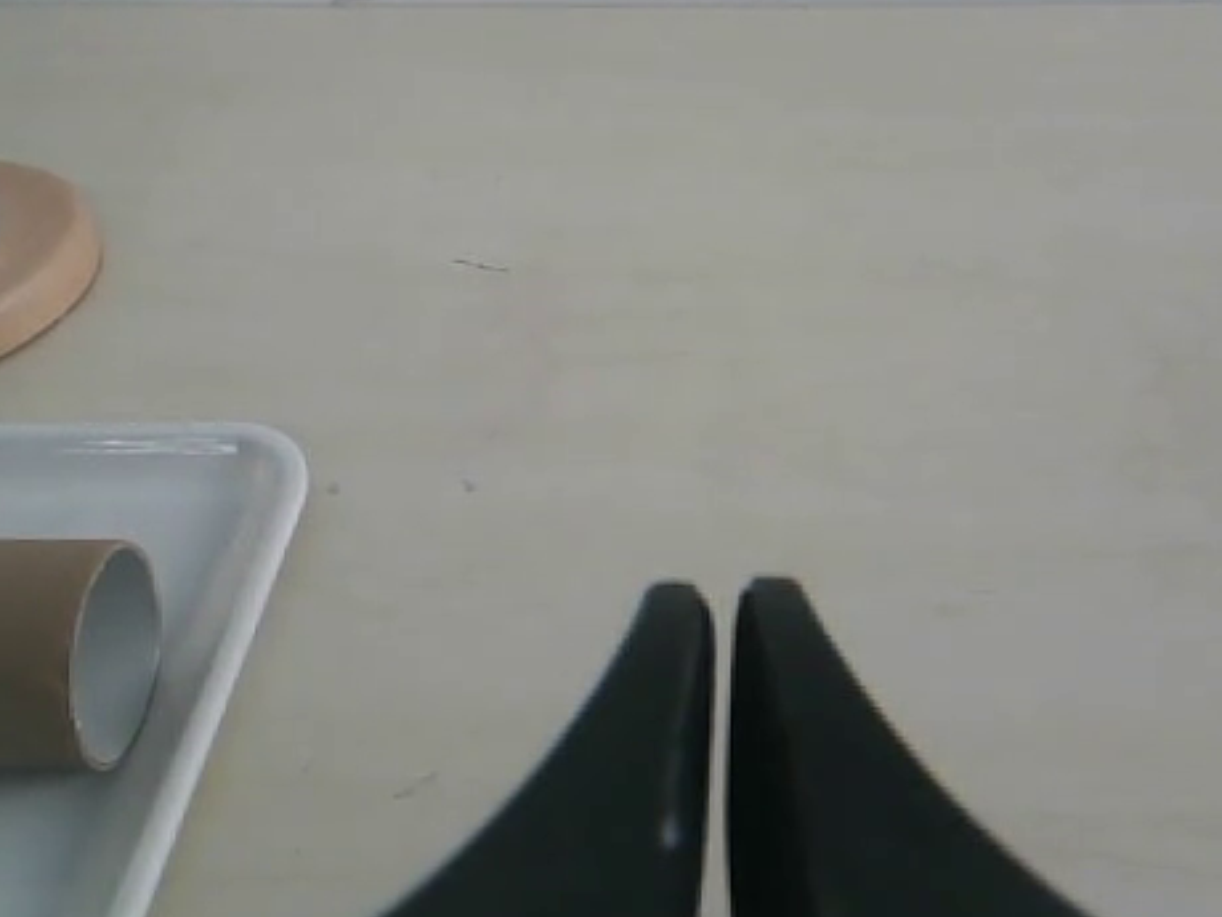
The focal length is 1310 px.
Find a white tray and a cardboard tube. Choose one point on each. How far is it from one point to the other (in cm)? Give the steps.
White tray: pixel (22, 873), depth ≈ 29.0 cm
Cardboard tube: pixel (22, 639), depth ≈ 28.6 cm
Difference across the image ≈ 5.3 cm
Depth difference = 29.0 - 28.6 = 0.4 cm
Straight-line distance = √(difference across the image² + depth difference²) = √(5.3² + 0.4²) = 5.3 cm
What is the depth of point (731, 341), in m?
0.44
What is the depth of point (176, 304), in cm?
46.7
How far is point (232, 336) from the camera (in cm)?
45.2
